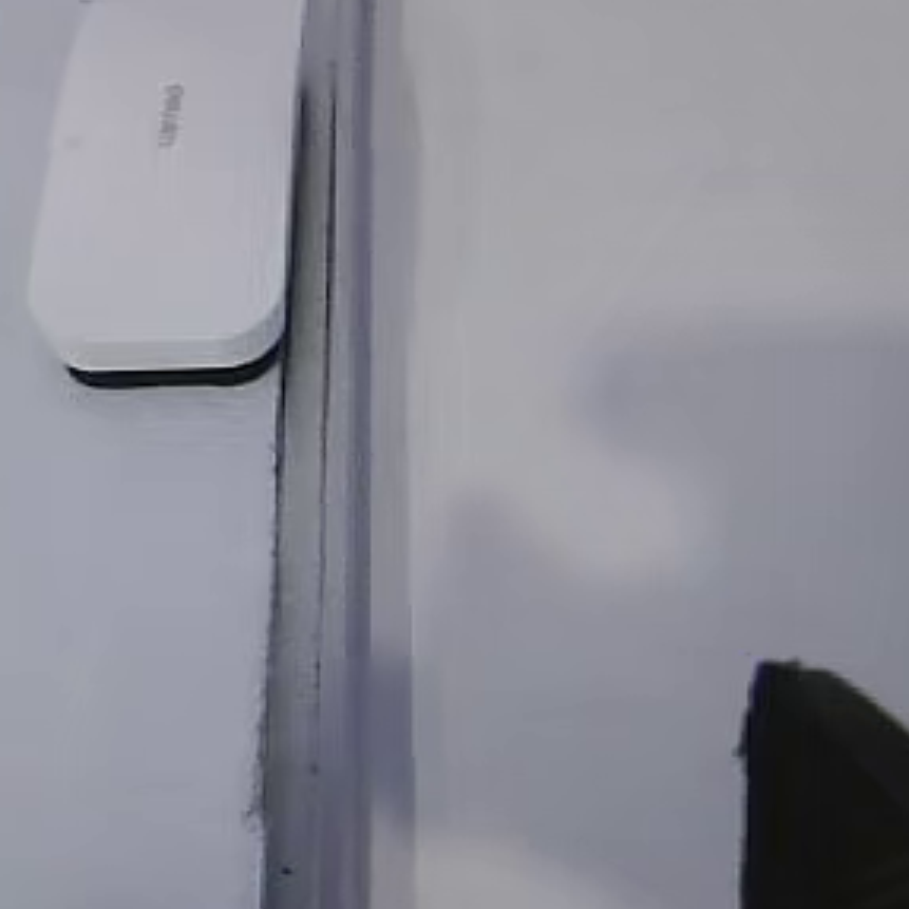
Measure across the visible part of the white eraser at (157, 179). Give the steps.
True size ≈ 6.2 cm
Opposite edges: (48, 173), (289, 187)
Apparent size = √((289 - 48)² + (187 - 173)²) = 241 px
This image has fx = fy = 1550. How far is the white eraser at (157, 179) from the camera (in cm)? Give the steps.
Distance = focal length · true size / apparent size = 1550 · 6.2 / 241 = 39.9 cm
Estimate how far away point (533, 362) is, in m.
0.383
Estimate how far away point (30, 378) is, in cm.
38.4
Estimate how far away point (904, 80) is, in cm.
43.4
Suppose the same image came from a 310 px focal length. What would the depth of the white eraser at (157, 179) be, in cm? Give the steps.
Distance = focal length · true size / apparent size = 310 · 6.2 / 241 = 8.0 cm
